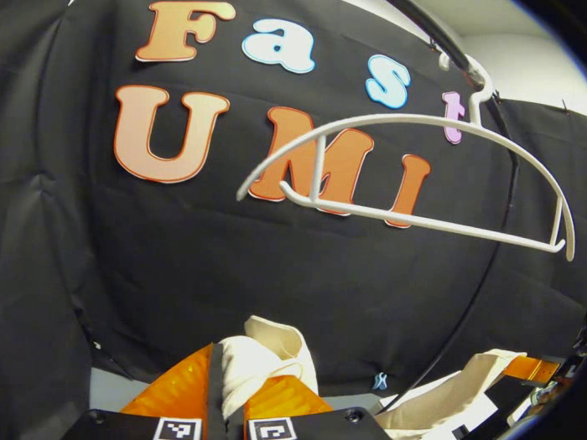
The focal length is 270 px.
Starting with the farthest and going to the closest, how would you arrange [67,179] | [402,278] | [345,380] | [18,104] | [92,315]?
1. [345,380]
2. [402,278]
3. [92,315]
4. [67,179]
5. [18,104]

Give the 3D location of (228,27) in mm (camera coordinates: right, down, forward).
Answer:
(-153, -712, 640)

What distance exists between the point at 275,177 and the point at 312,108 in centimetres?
28.3

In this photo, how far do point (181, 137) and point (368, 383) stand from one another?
5.977 feet

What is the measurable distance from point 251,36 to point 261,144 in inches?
16.96

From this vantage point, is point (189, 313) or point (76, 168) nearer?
point (76, 168)

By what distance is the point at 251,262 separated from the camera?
863 millimetres

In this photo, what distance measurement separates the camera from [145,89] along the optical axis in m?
0.613

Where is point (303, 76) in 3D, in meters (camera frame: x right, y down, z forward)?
(0.061, -0.521, 0.759)

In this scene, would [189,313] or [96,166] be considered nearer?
[96,166]

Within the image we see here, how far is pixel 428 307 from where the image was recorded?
128.0cm

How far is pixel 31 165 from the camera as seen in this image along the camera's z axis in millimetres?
497

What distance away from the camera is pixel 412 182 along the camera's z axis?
0.999 m

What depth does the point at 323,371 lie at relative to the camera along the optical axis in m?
1.171

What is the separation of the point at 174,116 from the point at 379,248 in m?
0.893

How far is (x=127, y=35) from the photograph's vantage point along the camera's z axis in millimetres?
528

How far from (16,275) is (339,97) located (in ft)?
3.996

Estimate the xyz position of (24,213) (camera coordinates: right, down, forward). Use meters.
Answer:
(-0.773, -0.028, 0.491)

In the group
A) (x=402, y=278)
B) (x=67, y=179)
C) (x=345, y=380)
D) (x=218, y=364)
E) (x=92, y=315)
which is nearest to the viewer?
(x=218, y=364)

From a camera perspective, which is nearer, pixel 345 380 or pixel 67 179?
pixel 67 179

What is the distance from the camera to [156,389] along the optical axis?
7.8 cm

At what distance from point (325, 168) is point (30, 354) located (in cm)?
121.4

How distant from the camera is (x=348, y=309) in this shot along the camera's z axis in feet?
3.500
